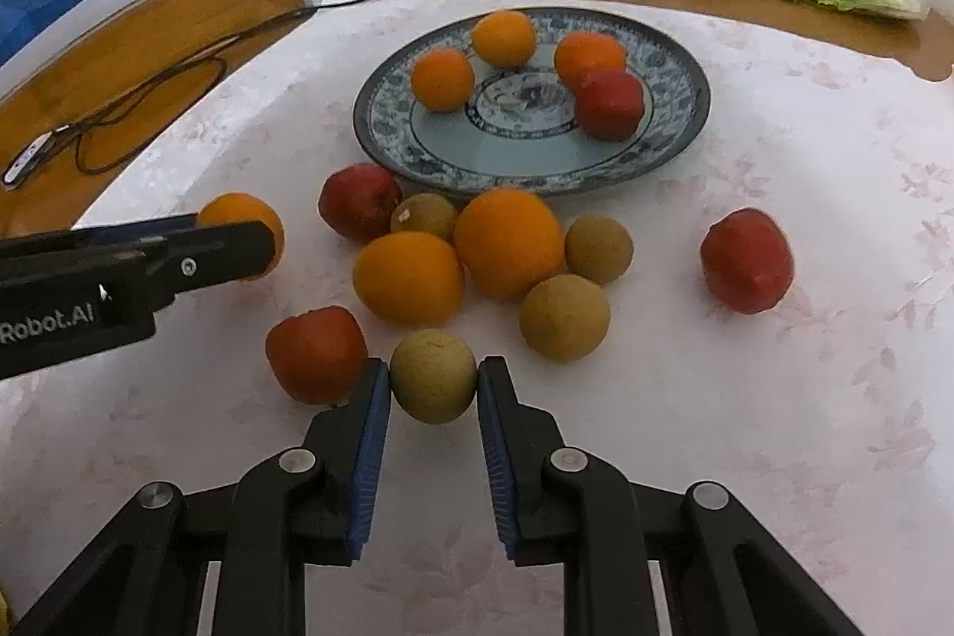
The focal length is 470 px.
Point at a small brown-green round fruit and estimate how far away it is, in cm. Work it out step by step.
Pixel: (433, 376)
Endpoints: (433, 329), (433, 425)
Apparent size = 425 - 329 = 96 px
Physical size ~ 2.5 cm
Depth = focal length * physical size / apparent size = 470 * 2.5 / 96 = 12.2 cm
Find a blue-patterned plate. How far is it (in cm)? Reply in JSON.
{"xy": [687, 120], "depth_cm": 17.7}
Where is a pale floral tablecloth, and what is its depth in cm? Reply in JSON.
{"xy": [817, 426], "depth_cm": 10.1}
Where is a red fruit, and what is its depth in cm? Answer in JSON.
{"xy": [316, 353], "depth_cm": 13.4}
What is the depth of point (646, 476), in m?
0.111
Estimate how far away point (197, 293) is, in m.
0.196
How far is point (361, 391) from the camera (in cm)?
10.1
